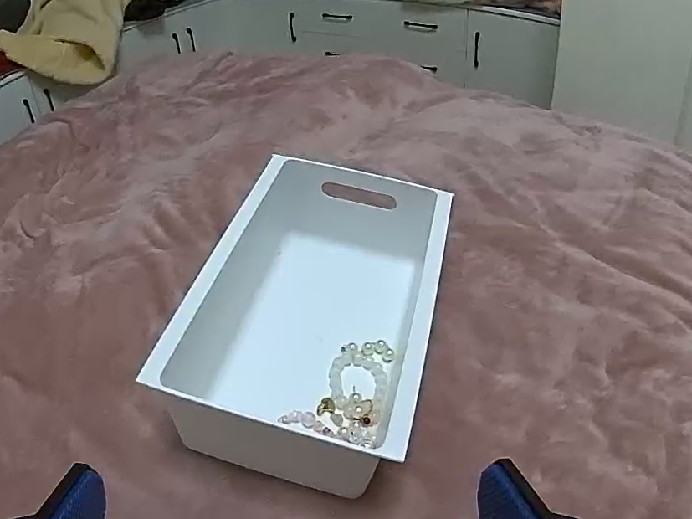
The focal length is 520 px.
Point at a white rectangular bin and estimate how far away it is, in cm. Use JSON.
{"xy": [330, 256], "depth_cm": 55.4}
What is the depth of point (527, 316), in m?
0.480
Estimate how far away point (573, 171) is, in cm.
66.1
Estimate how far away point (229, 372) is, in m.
0.460
